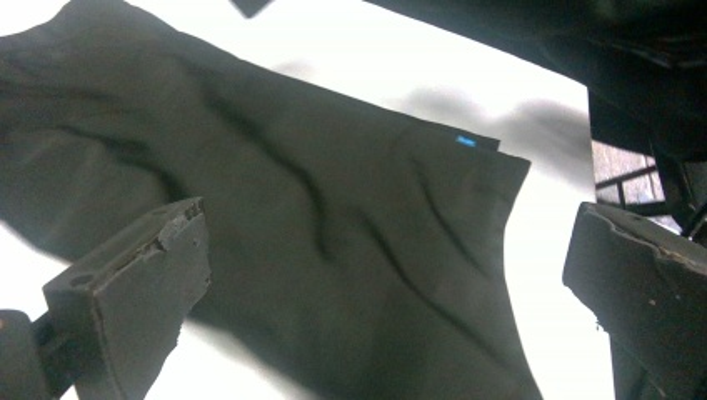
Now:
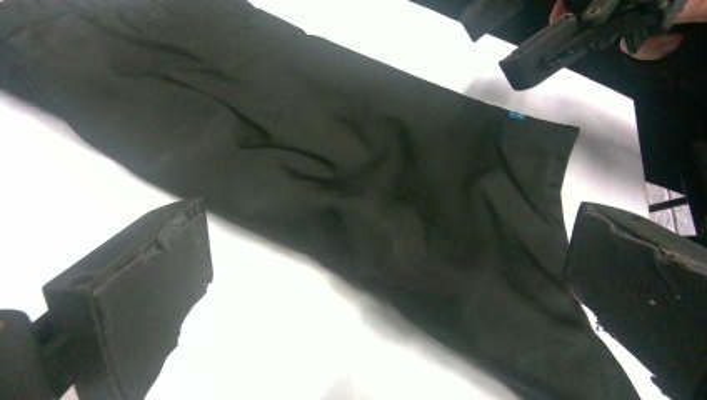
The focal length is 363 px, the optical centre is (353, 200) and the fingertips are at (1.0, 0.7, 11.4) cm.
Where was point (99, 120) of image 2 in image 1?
out of view
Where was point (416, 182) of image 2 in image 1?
[338, 230]
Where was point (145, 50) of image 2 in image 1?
[49, 100]
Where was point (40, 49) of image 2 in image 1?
out of view
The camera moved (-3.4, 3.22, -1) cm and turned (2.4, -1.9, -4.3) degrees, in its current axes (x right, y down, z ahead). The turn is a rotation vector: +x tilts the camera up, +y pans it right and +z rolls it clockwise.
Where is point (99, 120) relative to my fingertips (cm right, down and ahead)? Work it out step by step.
Match in image 1: out of view, so can't triangulate
Estimated depth ≈ 18.5 cm
Right of the camera ≈ -13.1 cm
Down from the camera ≈ -4.1 cm
Offset = (right, down, depth) − fingertips = (-13.1, -4.1, 18.5) − (1.0, 0.7, 11.4) = (-14.1, -4.8, 7.1) cm
Between the fingers? no
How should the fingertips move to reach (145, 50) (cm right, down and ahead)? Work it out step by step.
Match in image 1: (49, 100)
Lens distortion: small
Corrected for the turn = (49, 100) rotated by (-2.4, 1.9, 4.3) degrees = (80, 97)
Disparity in x = 80 − 145 = -65 px
Pixels from centre = 80 − 353 = -273 px
Depth = (focal length × move right − pixels from centre × move ahead) / disparity = (363 × (-3.4) − (-273) × (-1)) / (-65) = (-1234.2 − 273) / (-65) = -1507.2 / (-65) = 23.2 cm
Right of the camera ≈ -13.5 cm
Down from the camera ≈ -9.6 cm
Offset = (right, down, depth) − fingertips = (-13.5, -9.6, 23.2) − (1.0, 0.7, 11.4) = (-14.5, -10.3, 11.8) cm
Between the fingers? no
